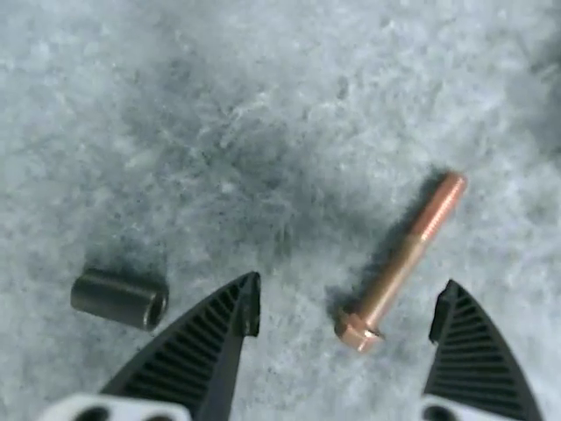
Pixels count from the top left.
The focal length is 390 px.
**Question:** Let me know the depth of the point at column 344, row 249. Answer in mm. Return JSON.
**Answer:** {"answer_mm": 155}

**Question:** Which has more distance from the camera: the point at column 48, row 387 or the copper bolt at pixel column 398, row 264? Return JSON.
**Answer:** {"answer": "point at column 48, row 387"}

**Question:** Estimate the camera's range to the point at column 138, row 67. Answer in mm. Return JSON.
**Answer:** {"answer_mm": 171}

